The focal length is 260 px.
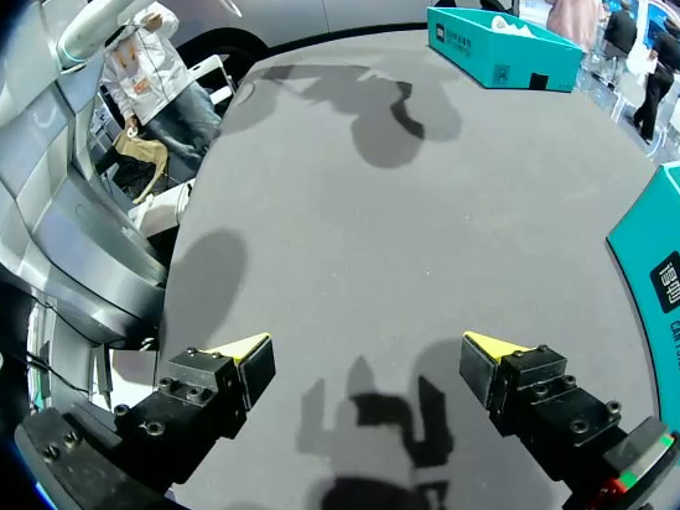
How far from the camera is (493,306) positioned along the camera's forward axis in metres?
0.222

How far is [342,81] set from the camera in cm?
52.6

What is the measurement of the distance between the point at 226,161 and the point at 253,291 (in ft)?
0.960

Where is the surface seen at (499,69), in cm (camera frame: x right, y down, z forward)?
(32.3, -38.7, 36.8)

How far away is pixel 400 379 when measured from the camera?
212mm

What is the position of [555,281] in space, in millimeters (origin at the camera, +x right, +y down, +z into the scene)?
(231, 32, 213)

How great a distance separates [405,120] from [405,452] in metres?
0.460

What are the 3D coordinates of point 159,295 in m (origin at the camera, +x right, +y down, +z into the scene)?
(-0.511, 0.116, 0.604)

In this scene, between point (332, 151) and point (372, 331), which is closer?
point (372, 331)

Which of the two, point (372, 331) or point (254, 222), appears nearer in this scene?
point (372, 331)

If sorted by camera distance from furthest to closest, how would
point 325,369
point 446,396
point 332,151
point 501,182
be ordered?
point 332,151
point 501,182
point 325,369
point 446,396

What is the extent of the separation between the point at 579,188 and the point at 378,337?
357mm

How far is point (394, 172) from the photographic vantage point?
1.099ft

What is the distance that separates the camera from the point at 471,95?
16.01 inches

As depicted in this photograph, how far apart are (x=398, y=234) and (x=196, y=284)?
0.270m

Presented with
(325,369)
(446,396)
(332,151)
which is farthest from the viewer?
(332,151)

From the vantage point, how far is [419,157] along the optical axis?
340 millimetres

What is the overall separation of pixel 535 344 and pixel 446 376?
9.6 centimetres

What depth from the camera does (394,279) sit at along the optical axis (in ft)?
0.860

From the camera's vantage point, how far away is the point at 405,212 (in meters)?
0.299

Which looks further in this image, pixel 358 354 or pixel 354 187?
pixel 354 187

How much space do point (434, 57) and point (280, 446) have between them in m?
0.863

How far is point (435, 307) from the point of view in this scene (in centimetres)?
23.7
